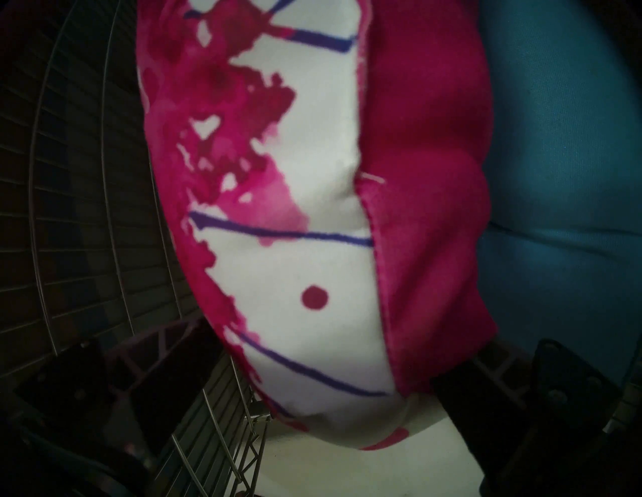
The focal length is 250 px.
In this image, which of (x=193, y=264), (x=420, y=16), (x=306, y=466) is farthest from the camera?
(x=306, y=466)

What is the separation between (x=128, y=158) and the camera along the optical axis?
0.700 feet

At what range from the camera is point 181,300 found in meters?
0.263

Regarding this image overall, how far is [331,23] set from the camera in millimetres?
37

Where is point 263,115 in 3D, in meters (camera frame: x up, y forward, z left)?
(0.025, 0.044, 0.010)

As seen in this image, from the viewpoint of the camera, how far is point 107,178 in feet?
0.591

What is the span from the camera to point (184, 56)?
46 mm

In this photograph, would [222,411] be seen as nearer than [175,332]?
No

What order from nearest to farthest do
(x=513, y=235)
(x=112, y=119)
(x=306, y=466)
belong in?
(x=513, y=235), (x=112, y=119), (x=306, y=466)

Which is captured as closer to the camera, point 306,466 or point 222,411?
point 222,411

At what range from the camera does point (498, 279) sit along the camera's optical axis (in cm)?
14.5

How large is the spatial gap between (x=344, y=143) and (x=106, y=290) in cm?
20.8

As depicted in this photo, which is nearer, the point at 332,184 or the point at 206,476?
the point at 332,184

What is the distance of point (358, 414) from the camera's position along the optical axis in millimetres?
63

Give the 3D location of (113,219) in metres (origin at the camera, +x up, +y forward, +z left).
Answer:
(0.023, 0.183, 0.173)

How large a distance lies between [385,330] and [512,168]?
113 mm

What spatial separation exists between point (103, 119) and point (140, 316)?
0.580 ft

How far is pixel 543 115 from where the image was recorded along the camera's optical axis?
0.269 feet

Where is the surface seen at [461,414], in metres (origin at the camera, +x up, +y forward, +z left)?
(-0.050, 0.063, -0.042)

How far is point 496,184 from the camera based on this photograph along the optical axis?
4.75 inches

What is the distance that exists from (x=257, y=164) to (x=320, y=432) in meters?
0.078

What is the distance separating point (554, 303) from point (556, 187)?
63 millimetres

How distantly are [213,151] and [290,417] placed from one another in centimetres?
7.6
